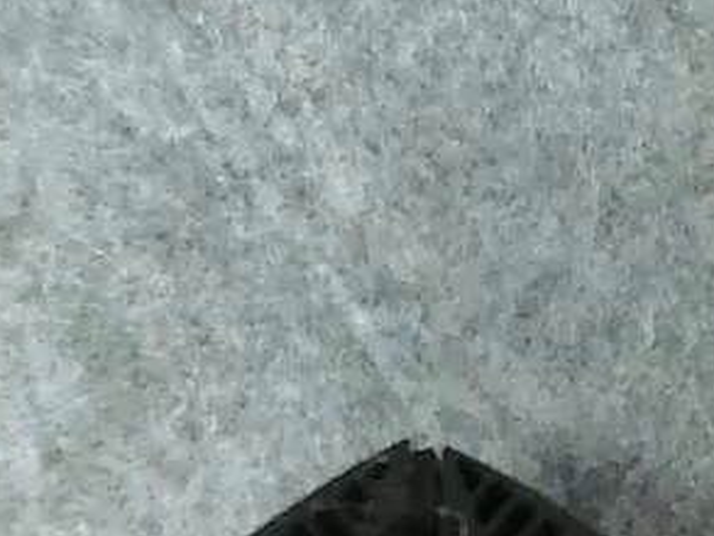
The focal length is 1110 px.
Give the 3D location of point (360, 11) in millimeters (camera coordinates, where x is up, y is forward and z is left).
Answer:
(32, 141, -1)

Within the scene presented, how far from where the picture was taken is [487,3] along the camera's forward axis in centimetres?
13.9

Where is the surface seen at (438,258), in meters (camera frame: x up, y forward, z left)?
(0.001, 0.137, -0.010)

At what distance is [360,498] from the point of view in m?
0.117

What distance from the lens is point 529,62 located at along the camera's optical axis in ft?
0.451

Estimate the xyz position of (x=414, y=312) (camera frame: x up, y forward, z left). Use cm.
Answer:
(-0.5, 13.7, -0.7)

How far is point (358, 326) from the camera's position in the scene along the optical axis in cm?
13.8

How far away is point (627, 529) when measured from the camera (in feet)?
0.432

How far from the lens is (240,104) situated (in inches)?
5.61

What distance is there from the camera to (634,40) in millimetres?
136

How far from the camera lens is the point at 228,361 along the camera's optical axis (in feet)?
0.458

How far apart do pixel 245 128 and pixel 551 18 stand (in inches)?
1.59

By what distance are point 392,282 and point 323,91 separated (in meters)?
0.025

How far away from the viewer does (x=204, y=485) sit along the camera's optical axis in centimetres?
13.9

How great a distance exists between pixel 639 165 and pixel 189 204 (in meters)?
0.056

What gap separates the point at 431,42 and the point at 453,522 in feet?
0.198

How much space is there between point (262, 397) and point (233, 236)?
0.020 meters

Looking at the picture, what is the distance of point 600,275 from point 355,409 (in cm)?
3.4
